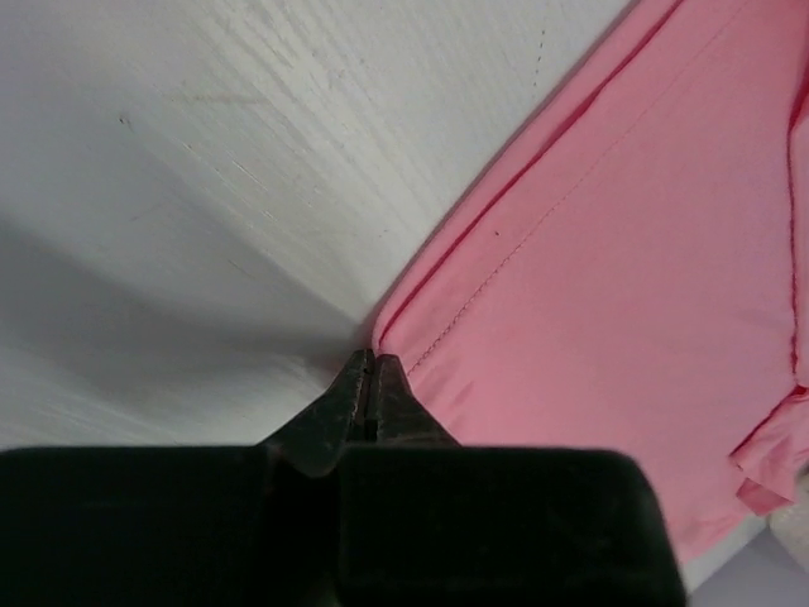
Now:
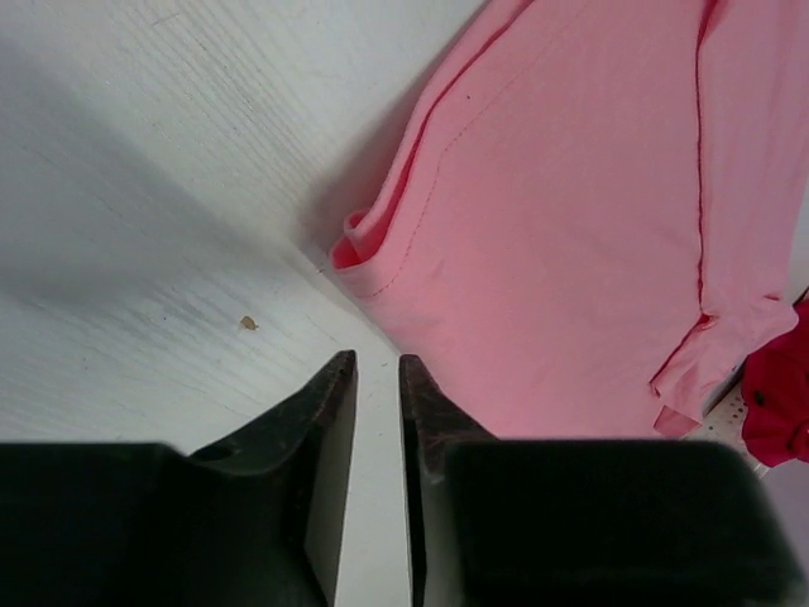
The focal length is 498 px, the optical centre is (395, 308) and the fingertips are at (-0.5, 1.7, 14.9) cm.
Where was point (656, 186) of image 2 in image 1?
[735, 273]
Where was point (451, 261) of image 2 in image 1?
[482, 382]
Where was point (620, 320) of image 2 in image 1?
[690, 404]
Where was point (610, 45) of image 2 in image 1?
[673, 149]
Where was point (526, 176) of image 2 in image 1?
[571, 291]
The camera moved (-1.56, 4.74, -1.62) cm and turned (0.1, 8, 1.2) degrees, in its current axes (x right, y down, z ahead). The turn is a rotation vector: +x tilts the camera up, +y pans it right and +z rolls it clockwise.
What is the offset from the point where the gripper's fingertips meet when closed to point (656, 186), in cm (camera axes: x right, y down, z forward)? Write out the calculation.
In image 1: (735, 273)
Lens distortion: small
With the camera's turn undone = (735, 273) rotated by (-0.1, -8, -1.2) degrees = (641, 271)
Parallax in y = 271 − 186 = 85 px
Pixels from centre = 271 − 308 = -37 px
Depth = (focal length × move down − pixels from centre × move ahead) / parallax = (498 × 4.74 − (-37) × (-1.62)) / 85 = (2360.52 − 59.94) / 85 = 2300.58 / 85 = 27.1 cm
Right of the camera ≈ 14.4 cm
Down from the camera ≈ -6.7 cm
Offset = (right, down, depth) − fingertips = (14.4, -6.7, 27.1) − (-0.5, 1.7, 14.9) = (14.9, -8.4, 12.2) cm
Would the fingertips close on that exact spot? no
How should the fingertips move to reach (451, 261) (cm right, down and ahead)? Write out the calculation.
In image 1: (482, 382)
Lens distortion: small
With the camera's turn undone = (482, 382) rotated by (-0.1, -8, -1.2) degrees = (413, 381)
Parallax in y = 381 − 261 = 120 px
Pixels from centre = 381 − 308 = 73 px
Depth = (focal length × move down − pixels from centre × move ahead) / parallax = (498 × 4.74 − 73 × (-1.62)) / 120 = (2360.52 − (-118.26)) / 120 = 2478.78 / 120 = 20.7 cm
Right of the camera = (x − centre x) × depth / focal length = (451 − 395) × 20.7 / 498 = 2.3 cm
Down from the camera = (y − centre y) × depth / focal length = (261 − 308) × 20.7 / 498 = -2.0 cm
Offset = (right, down, depth) − fingertips = (2.3, -2.0, 20.7) − (-0.5, 1.7, 14.9) = (2.8, -3.7, 5.8) cm
Would the fingertips close on that exact spot? no
